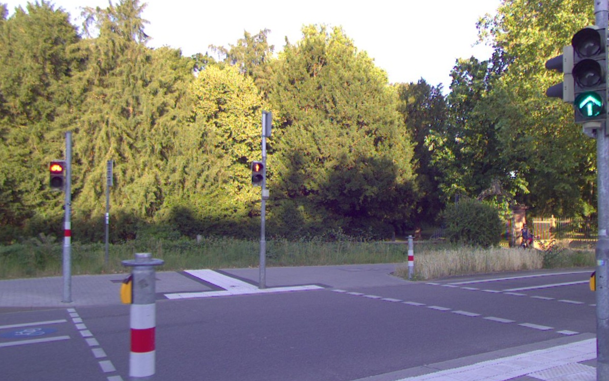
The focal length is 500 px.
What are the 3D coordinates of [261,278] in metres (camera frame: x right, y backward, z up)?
(-1.09, -12.80, -2.15)

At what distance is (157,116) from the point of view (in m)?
32.0

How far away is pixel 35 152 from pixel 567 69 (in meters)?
33.5

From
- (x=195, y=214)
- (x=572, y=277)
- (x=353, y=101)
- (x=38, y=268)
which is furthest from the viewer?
(x=353, y=101)

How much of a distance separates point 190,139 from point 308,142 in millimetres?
8464

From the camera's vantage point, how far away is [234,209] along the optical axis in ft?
104

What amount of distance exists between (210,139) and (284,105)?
7.08m

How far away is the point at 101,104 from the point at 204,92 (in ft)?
23.4

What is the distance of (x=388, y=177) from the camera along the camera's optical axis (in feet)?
116

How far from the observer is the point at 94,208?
102ft

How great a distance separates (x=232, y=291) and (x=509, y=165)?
3597cm

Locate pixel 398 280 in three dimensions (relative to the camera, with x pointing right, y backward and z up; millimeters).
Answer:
(2437, -13008, -2257)

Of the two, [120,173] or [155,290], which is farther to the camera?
[120,173]

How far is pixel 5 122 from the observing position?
31.5 m

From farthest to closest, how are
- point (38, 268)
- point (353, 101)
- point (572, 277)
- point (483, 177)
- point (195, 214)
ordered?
point (483, 177) → point (353, 101) → point (195, 214) → point (38, 268) → point (572, 277)

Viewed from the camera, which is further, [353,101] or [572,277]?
[353,101]

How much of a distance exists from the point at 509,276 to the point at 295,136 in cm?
2406

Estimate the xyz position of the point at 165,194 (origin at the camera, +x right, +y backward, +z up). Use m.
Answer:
(-8.89, -32.55, -0.23)

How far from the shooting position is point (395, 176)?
3625 centimetres

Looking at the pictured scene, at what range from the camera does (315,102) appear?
4082cm

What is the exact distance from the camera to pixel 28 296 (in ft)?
33.6

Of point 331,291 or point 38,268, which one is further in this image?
point 38,268

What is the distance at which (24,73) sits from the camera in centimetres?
3125
